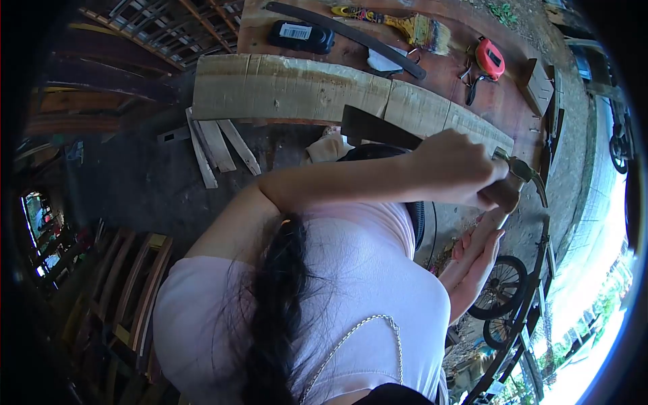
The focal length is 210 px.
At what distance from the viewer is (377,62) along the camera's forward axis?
0.26 m

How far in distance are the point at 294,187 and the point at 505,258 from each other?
86.48 inches

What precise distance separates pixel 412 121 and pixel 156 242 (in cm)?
212.5

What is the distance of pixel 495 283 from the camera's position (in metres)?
1.20

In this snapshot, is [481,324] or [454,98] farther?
[481,324]

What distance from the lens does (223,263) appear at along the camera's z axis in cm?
13.7

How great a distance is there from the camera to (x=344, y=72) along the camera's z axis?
0.27 meters

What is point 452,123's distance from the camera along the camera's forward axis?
0.28 metres

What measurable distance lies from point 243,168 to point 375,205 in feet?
3.98

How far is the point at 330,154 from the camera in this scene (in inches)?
15.41

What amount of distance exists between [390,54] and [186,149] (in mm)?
1485

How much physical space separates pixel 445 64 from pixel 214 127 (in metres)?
1.25

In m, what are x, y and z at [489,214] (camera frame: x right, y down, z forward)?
(0.245, 0.014, 0.242)

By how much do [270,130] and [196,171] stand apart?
2.232ft

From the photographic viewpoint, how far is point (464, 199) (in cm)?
17.6

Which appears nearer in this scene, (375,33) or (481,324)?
(375,33)

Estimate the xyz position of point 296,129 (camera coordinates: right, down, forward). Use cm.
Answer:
(-18.1, -44.6, 115.1)

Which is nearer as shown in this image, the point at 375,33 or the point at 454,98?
the point at 375,33

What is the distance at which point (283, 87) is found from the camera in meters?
0.28

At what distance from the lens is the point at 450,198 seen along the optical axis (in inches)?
7.05

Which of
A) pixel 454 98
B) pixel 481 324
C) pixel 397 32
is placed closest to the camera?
pixel 397 32

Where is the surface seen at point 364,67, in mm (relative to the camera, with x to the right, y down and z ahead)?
(59, -222, 274)

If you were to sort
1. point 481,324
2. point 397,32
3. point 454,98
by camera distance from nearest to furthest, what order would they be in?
point 397,32, point 454,98, point 481,324
